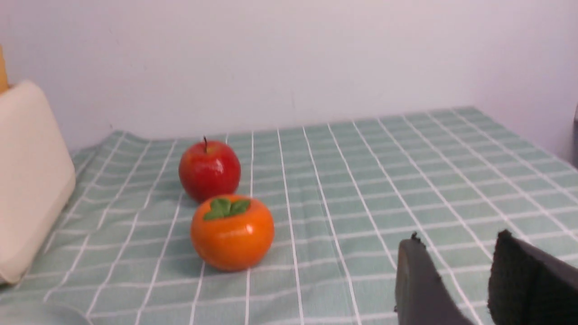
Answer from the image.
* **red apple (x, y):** column 210, row 171
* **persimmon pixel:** column 232, row 232
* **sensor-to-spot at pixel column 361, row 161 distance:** 62.1 centimetres.
